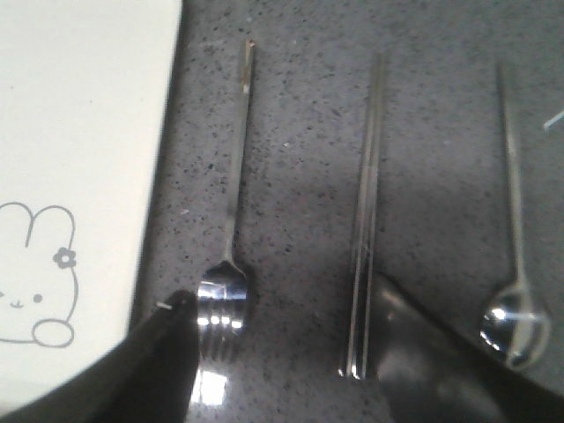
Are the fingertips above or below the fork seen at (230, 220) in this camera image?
The fingertips appear below the fork seen at (230, 220) in the camera image.
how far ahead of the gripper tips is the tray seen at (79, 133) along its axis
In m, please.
0.15 meters along the approach axis.
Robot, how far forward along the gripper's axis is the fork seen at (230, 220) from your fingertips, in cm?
13 centimeters ahead.
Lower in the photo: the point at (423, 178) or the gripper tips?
In the photo, the gripper tips appear lower than the point at (423, 178).
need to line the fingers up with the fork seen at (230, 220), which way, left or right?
The fork seen at (230, 220)? left.
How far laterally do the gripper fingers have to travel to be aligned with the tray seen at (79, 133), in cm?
Around 12 centimeters to the left.
